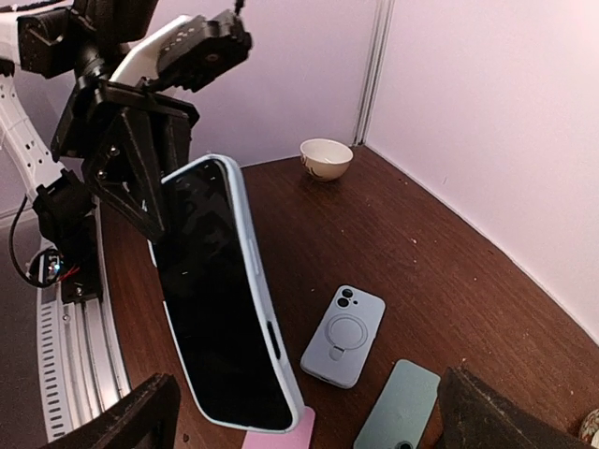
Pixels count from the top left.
Considering the teal phone at pixel <396, 423> and the white case at pixel <258, 287>, the one nearest the gripper tips turns out to be the white case.
